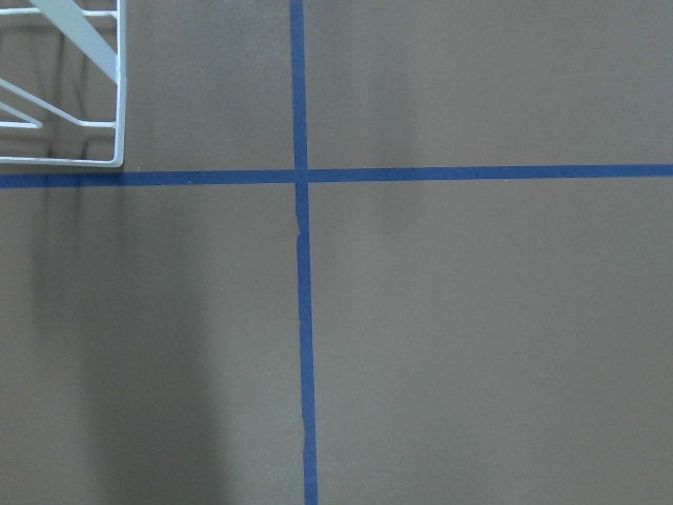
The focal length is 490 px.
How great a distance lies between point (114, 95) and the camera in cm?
34.8

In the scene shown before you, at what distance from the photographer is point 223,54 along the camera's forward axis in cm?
35.7

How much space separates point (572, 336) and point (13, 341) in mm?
418

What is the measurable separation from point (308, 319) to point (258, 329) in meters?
0.038

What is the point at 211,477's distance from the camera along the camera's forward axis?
356 millimetres

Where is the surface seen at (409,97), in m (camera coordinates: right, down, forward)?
(0.055, -0.118, 0.372)

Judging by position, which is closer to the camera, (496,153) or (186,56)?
(186,56)

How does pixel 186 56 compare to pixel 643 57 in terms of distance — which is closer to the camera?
pixel 186 56

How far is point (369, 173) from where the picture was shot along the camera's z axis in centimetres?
36.9

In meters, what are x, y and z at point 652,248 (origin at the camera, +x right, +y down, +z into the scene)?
(0.256, -0.002, 0.394)

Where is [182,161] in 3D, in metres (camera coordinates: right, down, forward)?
(-0.113, -0.065, 0.354)

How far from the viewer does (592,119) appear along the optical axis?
389 mm

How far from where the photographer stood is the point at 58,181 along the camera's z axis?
0.345 meters

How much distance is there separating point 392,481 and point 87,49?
14.11 inches

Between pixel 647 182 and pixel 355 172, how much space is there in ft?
0.783

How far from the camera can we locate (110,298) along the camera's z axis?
349 mm

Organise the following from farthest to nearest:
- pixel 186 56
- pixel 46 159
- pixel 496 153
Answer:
1. pixel 496 153
2. pixel 186 56
3. pixel 46 159

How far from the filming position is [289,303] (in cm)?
36.3

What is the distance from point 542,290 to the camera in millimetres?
384

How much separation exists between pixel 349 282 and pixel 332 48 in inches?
6.94

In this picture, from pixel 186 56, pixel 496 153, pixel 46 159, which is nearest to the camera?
pixel 46 159

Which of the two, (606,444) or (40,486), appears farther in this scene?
(606,444)

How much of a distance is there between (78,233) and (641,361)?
1.462 feet
